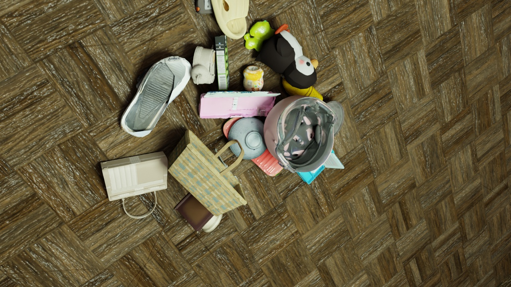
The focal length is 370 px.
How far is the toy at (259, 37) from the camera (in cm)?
110.9
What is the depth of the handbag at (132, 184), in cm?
107.8
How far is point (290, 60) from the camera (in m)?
1.030
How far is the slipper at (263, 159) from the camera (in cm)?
120.2
